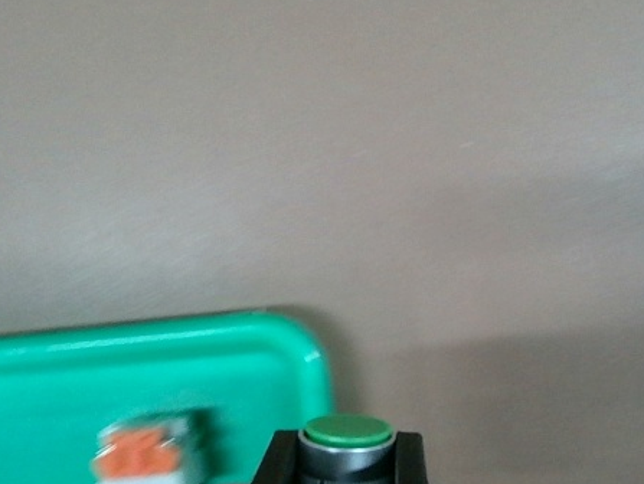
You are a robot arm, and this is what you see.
The image puts the spot at (244, 172) at a depth of 26 cm.
From the viewpoint, the spot at (284, 409) is farther than the green-capped button near (346, 476) by approximately 12 cm.
Measured point to point, the spot at (284, 409) and the green-capped button near (346, 476) are 12 cm apart.
The distance from the camera to the spot at (324, 424) is 16 cm.
